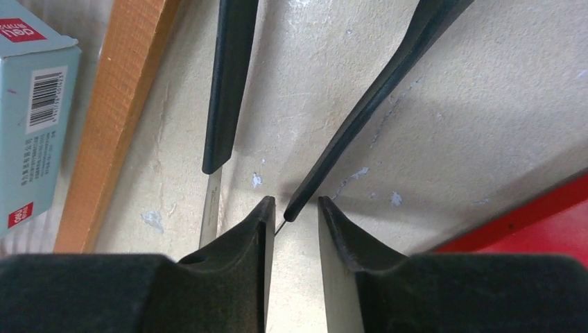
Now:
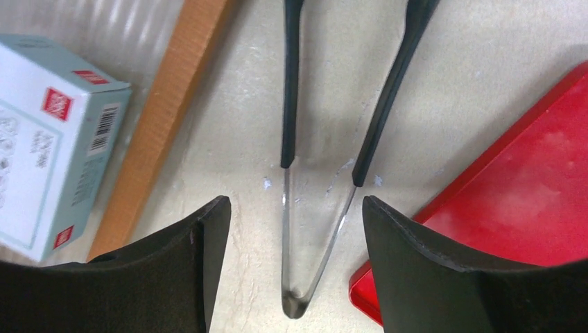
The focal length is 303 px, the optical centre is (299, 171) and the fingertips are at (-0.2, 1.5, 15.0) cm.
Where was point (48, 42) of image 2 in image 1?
out of view
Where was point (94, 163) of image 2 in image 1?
[43, 138]
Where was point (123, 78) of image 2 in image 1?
[78, 29]
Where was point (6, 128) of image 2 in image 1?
out of view
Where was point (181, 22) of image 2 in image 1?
out of view
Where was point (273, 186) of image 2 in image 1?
[264, 185]
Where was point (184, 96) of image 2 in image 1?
[143, 67]
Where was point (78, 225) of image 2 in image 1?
[39, 201]
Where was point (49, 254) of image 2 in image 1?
[5, 233]
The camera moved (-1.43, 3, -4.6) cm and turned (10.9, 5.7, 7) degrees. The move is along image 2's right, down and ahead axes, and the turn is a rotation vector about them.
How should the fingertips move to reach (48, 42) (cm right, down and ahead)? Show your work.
In image 1: out of view, so can't triangulate
Depth ≈ 15.7 cm
Right of the camera ≈ -13.3 cm
Down from the camera ≈ -6.8 cm
Offset = (right, down, depth) − fingertips = (-13.3, -6.8, 15.7) − (-0.2, 1.5, 15.0) = (-13.1, -8.3, 0.7) cm
Between the fingers? no
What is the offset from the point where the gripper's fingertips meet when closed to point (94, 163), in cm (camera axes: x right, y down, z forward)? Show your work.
In image 1: (43, 138)
Lens distortion: small
Without the rotation = (43, 138) rotated by (-10.9, -5.7, -7) degrees = (-15, 232)
Shift in x = -15 − 94 = -109 px
Pixels from centre = -15 − 299 = -314 px
Depth = (focal length × move right − pixels from centre × move ahead) / shift = (303 × (-1.43) − (-314) × (-4.6)) / (-109) = (-433.29 − 1444.4) / (-109) = -1877.69 / (-109) = 17.2 cm
Right of the camera ≈ -11.8 cm
Down from the camera ≈ -0.5 cm
Offset = (right, down, depth) − fingertips = (-11.8, -0.5, 17.2) − (-0.2, 1.5, 15.0) = (-11.6, -2.0, 2.2) cm
Between the fingers? no
